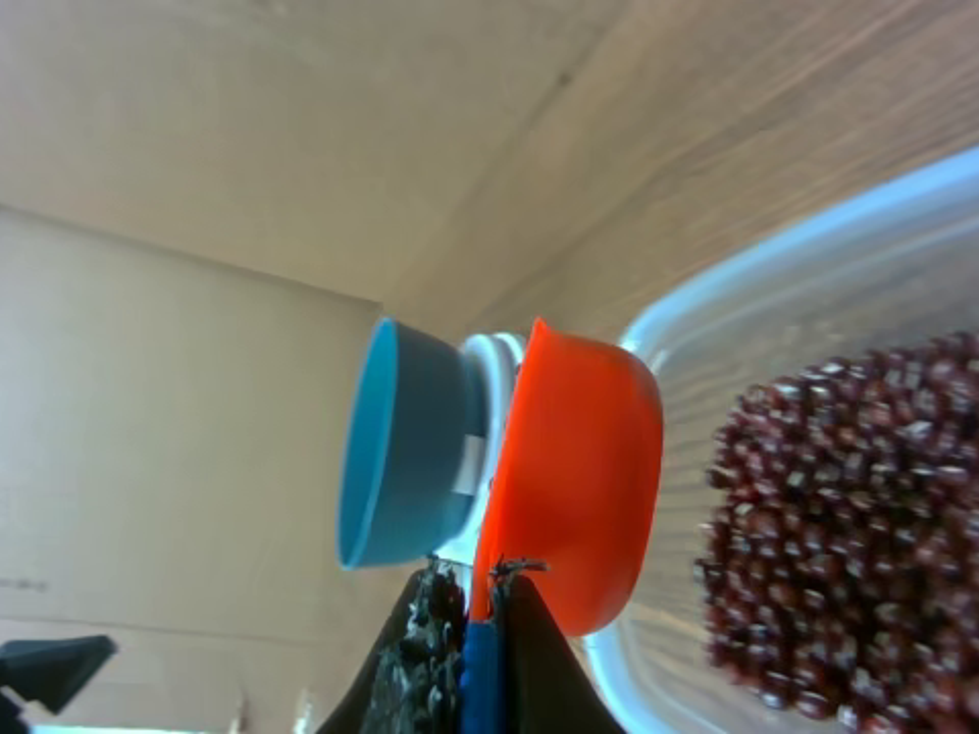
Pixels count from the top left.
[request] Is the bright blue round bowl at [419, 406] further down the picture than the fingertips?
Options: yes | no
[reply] no
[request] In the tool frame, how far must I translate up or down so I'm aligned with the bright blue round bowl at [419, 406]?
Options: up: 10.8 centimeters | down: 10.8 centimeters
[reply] down: 10.8 centimeters
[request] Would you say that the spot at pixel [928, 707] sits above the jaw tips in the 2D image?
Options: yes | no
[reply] no
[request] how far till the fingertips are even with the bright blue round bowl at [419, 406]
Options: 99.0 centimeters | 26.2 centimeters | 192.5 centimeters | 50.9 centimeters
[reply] 26.2 centimeters
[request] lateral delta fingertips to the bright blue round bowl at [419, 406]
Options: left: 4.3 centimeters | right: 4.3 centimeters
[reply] left: 4.3 centimeters
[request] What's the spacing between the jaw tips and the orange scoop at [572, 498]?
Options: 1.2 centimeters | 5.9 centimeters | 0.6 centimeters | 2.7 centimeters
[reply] 2.7 centimeters
